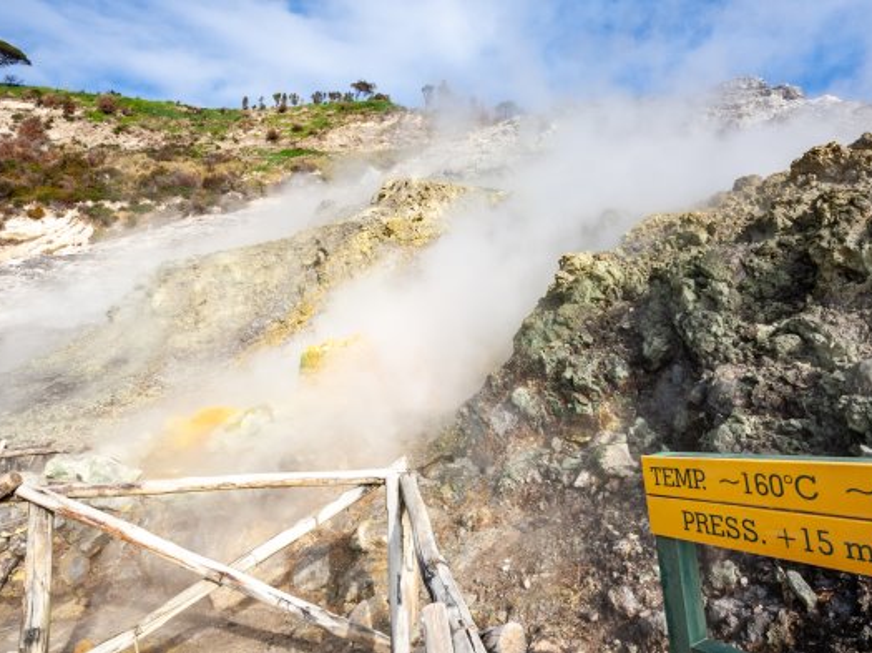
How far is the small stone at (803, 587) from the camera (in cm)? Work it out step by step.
Opposite edges: (784, 570), (815, 608)
Real span ≈ 29.0 cm
Apparent span = √((815 - 784)² + (608 - 570)²) = 49 px
Focal length ≈ 570 px
Depth = focal length × real span / apparent span = 570 × 29.0 / 49 = 337.3 cm
